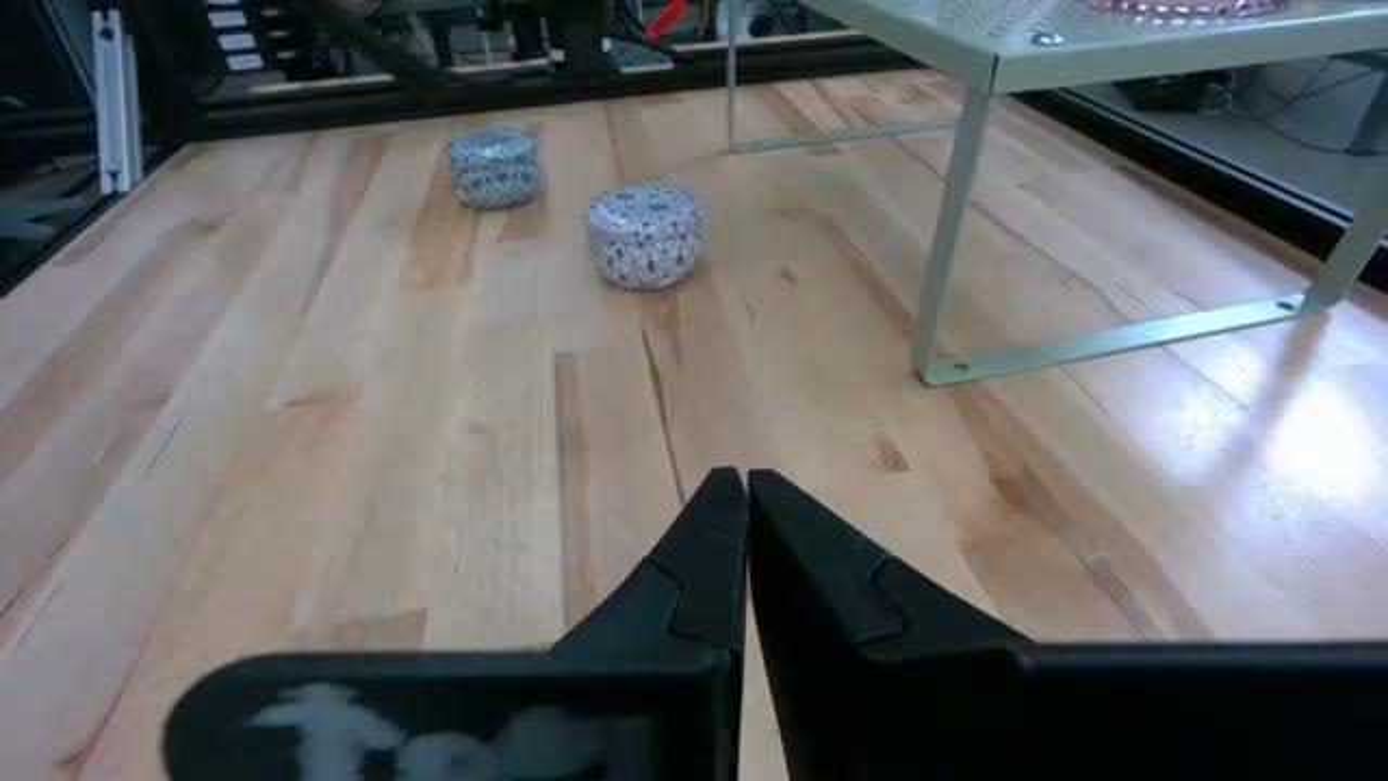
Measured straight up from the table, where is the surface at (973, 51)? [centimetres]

13.5

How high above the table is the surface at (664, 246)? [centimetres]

2.7

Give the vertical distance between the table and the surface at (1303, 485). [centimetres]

0.0

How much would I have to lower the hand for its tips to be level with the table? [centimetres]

11.1

